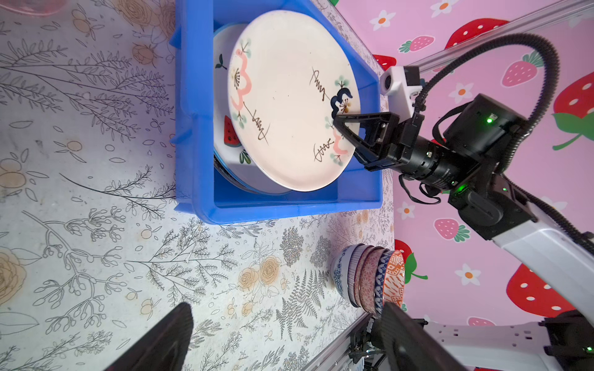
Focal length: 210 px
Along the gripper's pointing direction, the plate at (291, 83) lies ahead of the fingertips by 23.8 centimetres.
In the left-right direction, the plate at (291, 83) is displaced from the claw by 0.8 centimetres to the right.
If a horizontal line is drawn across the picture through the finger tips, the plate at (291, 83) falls above it.
